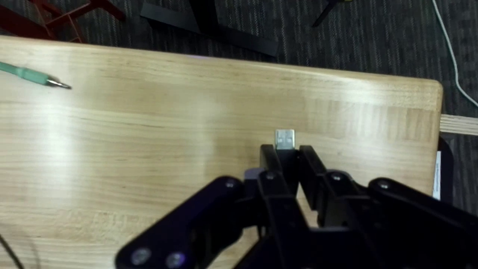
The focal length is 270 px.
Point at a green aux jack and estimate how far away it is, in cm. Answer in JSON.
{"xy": [35, 75], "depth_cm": 20.8}
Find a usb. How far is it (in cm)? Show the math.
Pixel: (285, 138)
Opposite edges: (284, 129), (284, 149)
Span in pixels = 149 − 129 = 20 px
Actual span ≈ 1.3 cm
Depth = focal length × actual span / span in pixels = 270 × 1.3 / 20 = 17.6 cm
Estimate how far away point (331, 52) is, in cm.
122.7
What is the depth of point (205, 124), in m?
0.216
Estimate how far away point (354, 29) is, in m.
1.229
